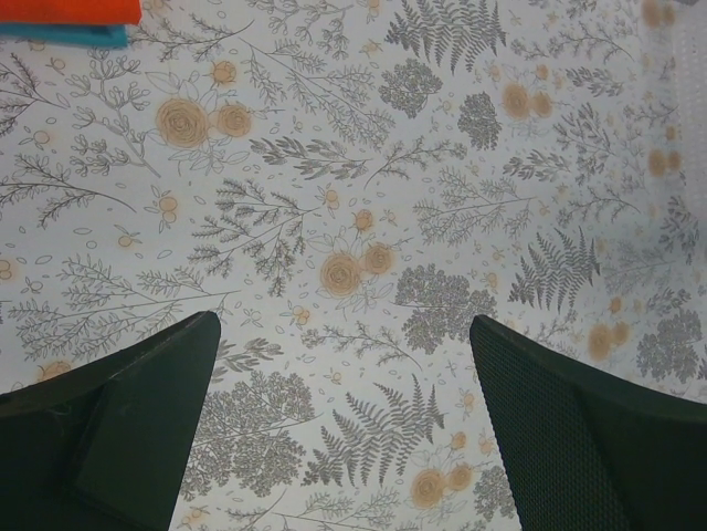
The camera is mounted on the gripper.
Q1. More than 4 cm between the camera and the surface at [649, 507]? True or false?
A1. True

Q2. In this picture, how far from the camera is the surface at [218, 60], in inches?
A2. 13.9 in

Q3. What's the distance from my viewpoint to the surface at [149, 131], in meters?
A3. 0.332 m

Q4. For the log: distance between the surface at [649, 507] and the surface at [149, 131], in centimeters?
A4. 36.1 cm

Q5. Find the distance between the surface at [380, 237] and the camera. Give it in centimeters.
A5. 41.4 cm

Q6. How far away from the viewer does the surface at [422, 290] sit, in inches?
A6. 17.1 in

